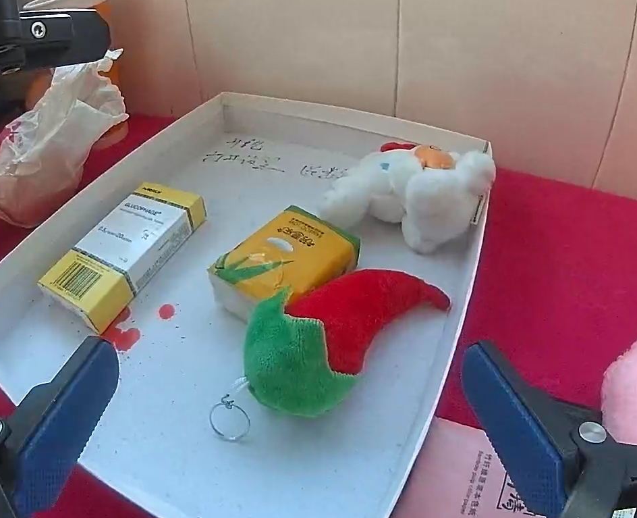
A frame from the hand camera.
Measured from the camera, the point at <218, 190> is 319 millimetres away.
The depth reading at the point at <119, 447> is 173 millimetres.
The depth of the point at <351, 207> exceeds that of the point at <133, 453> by 82 millimetres.
